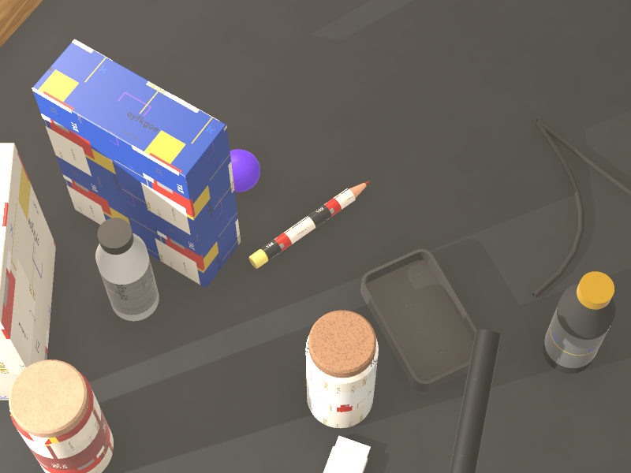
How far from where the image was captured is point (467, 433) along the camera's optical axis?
1.123 meters

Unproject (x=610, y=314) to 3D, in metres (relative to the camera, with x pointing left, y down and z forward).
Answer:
(-0.257, 0.068, 1.167)

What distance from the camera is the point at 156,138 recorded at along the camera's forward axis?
1113 mm

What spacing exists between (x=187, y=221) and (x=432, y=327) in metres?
0.266

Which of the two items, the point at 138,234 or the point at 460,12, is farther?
the point at 460,12

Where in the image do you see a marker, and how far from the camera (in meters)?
(306, 225), 1.315 meters

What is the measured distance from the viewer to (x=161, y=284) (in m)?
1.303

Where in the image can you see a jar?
[60, 418]

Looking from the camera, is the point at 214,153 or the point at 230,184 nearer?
the point at 214,153

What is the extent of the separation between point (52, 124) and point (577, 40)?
22.80 inches

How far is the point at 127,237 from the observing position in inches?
45.84

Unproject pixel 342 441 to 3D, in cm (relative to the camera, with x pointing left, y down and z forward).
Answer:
(-2.5, 18.7, 122.6)

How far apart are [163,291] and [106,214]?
0.306 feet

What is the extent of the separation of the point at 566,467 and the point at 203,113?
46.2 centimetres

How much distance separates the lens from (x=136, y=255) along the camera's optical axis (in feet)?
3.903

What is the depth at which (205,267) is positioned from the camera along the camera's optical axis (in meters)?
1.265

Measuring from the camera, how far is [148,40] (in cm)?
142.8

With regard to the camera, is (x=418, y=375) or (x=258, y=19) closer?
(x=418, y=375)

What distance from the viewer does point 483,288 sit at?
1301 mm
